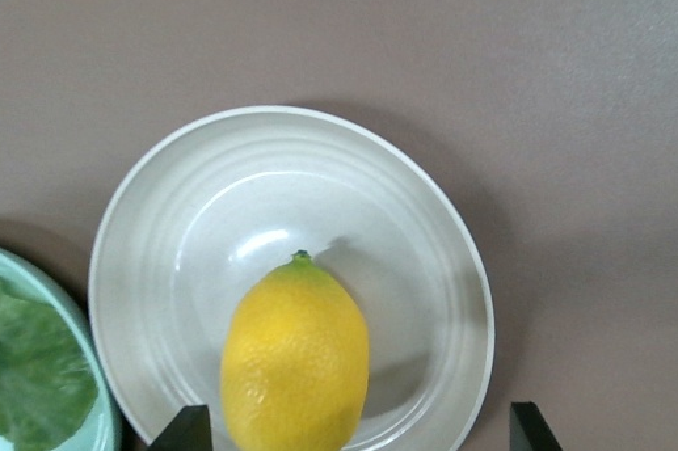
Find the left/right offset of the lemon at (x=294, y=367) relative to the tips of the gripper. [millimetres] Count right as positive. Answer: -28
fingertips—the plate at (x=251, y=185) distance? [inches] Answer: 5.0
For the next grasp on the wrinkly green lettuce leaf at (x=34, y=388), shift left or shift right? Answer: left
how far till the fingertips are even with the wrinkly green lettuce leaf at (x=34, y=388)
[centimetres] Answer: 11.2
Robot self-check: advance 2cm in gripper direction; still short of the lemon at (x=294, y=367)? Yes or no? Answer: yes
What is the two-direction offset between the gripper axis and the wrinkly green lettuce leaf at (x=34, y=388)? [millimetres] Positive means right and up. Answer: -187, -43
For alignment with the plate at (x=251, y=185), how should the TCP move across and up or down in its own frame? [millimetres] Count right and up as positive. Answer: -57, 70
